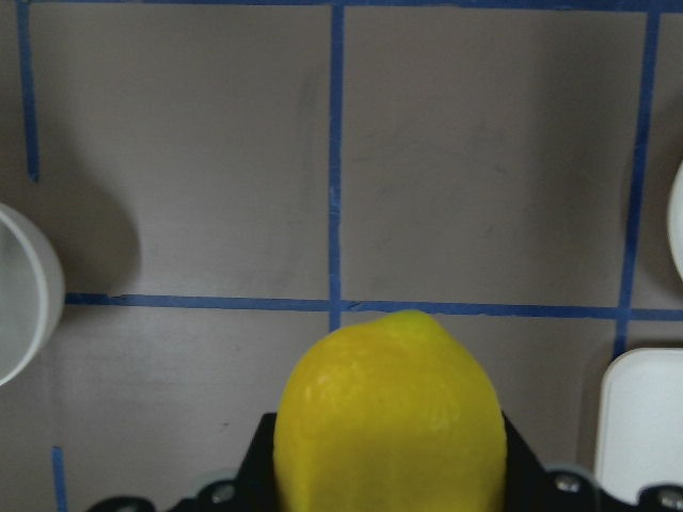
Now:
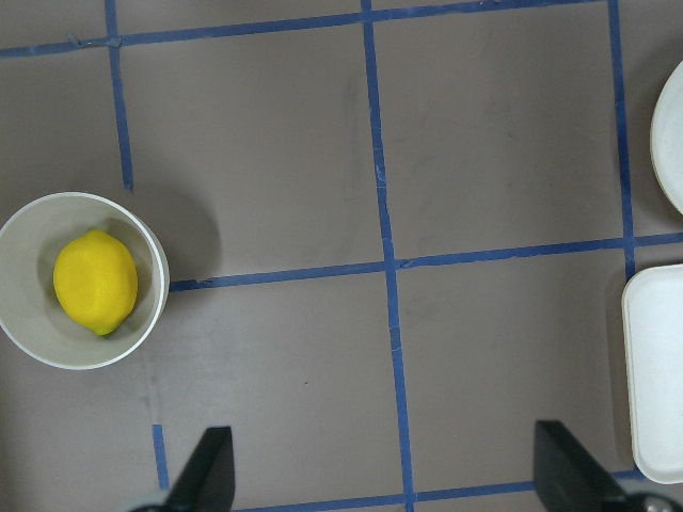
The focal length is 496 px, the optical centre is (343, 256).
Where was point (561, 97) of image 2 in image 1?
[570, 129]
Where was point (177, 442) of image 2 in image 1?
[79, 468]
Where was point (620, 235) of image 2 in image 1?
[614, 304]
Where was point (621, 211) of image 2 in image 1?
[620, 276]
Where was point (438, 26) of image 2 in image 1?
[427, 20]
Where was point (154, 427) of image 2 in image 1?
[53, 449]
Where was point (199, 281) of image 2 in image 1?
[109, 296]
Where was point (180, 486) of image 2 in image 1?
on the gripper
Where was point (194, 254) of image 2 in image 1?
[107, 265]
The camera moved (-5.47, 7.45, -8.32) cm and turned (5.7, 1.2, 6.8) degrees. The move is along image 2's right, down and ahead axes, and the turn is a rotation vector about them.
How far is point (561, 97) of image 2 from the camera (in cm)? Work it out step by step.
Match in image 1: (570, 129)
Lens distortion: small
With the camera's turn undone = (570, 129) rotated by (-5.7, -1.2, -6.8) degrees = (539, 157)
Shift in y = 157 - 97 = 60 px
Pixels from centre = 157 - 256 = -99 px
Depth = (focal length * move down - pixels from centre * move ahead) / shift = (496 * 7.45 - (-99) * (-8.32)) / 60 = (3695.2 - 823.68) / 60 = 2871.52 / 60 = 47.9 cm
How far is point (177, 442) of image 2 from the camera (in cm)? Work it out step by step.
Match in image 1: (79, 468)
Lens distortion: small
With the camera's turn undone = (79, 468) rotated by (-5.7, -1.2, -6.8) degrees = (83, 565)
Shift in y = 565 - 442 = 123 px
Pixels from centre = 565 - 256 = 309 px
Depth = (focal length * move down - pixels from centre * move ahead) / shift = (496 * 7.45 - 309 * (-8.32)) / 123 = (3695.2 - (-2570.88)) / 123 = 6266.08 / 123 = 50.9 cm
